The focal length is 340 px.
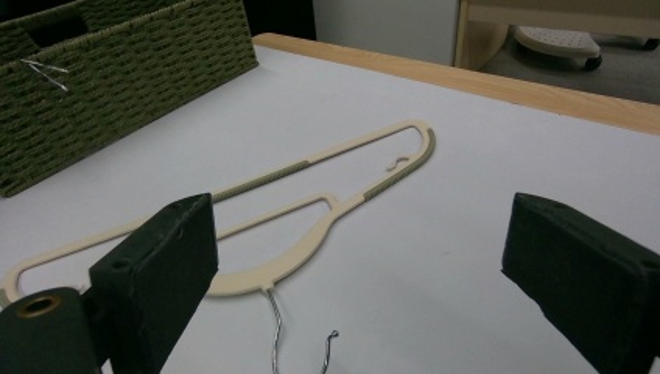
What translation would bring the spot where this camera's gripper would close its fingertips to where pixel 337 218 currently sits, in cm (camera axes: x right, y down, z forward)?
(-0.3, 2.0, 17.0)

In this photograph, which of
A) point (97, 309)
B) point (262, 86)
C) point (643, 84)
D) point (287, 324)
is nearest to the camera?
point (97, 309)

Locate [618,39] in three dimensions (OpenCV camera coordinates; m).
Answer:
(1.434, -0.728, 1.668)

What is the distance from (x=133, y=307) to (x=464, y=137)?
333 mm

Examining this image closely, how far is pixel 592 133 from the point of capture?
314mm

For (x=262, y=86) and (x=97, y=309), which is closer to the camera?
(x=97, y=309)

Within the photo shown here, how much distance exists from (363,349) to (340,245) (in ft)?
0.27

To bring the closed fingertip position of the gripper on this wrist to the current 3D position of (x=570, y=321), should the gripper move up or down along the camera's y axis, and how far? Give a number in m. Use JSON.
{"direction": "down", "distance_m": 0.024}

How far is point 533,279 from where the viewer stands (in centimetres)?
8.6

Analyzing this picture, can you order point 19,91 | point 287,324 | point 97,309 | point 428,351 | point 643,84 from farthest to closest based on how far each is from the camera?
point 643,84 → point 19,91 → point 287,324 → point 428,351 → point 97,309

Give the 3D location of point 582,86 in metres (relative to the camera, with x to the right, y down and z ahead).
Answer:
(1.081, -0.427, 1.431)

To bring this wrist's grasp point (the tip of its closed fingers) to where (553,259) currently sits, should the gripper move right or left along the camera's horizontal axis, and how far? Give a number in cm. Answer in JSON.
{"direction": "right", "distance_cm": 4.3}

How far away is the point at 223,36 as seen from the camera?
48.7cm

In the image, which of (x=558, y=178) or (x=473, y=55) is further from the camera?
(x=473, y=55)

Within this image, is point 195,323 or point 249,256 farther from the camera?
point 249,256

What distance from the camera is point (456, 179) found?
0.972ft

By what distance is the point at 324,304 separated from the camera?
22.8 cm

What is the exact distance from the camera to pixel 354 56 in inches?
22.31

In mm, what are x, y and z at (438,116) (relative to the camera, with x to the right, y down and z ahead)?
(120, -77, 372)

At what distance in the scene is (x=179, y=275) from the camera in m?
0.07

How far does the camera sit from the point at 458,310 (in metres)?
0.21

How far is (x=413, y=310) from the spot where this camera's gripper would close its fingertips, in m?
0.13

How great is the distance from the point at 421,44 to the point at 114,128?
1.40 metres

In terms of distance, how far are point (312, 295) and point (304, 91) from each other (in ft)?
1.00

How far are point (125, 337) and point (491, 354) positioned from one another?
195mm

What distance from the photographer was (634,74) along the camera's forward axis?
1439mm

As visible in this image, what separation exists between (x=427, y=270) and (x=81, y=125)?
41.5 centimetres
